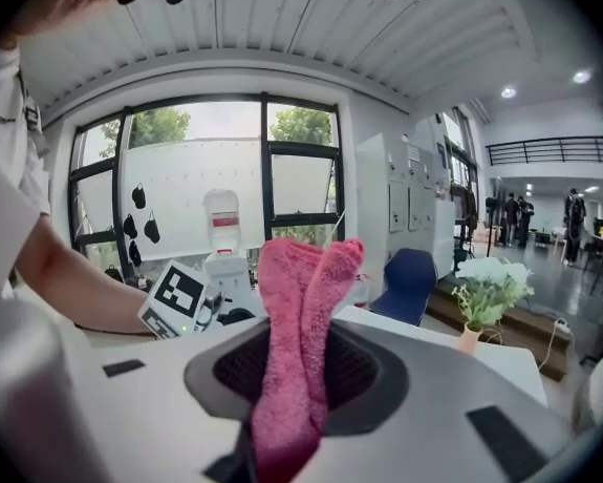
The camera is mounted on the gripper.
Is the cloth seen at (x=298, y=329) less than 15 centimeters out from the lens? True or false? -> True
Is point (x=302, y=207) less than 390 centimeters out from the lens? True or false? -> True
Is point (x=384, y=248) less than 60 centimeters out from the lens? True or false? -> False
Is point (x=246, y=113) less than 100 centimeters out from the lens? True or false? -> False
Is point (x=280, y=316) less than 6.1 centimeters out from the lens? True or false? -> False
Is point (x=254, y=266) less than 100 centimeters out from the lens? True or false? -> False
